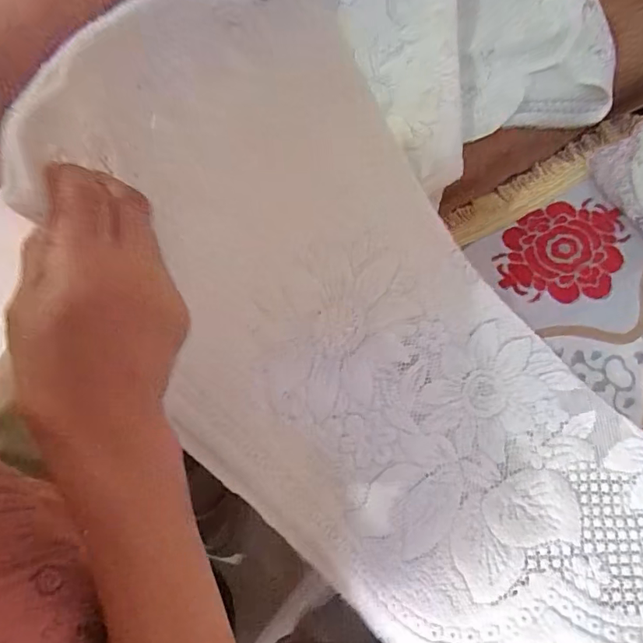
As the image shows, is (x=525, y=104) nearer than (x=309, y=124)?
No

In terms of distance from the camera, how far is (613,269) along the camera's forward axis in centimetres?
51.1

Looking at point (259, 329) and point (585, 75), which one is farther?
point (585, 75)

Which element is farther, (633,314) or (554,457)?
(633,314)

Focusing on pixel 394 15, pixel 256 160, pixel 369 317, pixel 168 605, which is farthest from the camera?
pixel 394 15

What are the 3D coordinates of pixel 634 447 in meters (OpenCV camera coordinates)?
(0.286, 0.117, 0.400)

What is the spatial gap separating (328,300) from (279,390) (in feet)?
0.300

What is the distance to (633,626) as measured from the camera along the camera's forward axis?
1.087ft

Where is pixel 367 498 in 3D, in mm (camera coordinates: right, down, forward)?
(42, 160, 407)

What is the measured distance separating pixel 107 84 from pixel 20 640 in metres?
0.294

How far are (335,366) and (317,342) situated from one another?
0.091 ft

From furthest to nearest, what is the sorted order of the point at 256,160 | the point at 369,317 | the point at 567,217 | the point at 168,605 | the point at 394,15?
1. the point at 394,15
2. the point at 567,217
3. the point at 369,317
4. the point at 256,160
5. the point at 168,605

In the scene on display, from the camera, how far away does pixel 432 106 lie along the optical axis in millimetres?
541

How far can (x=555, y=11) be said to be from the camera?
2.161 feet

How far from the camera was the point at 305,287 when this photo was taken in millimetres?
424

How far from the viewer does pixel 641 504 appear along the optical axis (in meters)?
0.378

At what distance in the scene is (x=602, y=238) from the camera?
1.738 feet

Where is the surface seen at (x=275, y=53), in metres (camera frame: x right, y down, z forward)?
(-0.030, -0.188, 0.376)

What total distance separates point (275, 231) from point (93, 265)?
191 millimetres

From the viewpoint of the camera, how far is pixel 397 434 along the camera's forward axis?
0.417 m

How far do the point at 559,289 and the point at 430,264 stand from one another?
0.518 ft

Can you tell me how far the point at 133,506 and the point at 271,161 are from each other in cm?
26.8

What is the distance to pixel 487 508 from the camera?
381 millimetres
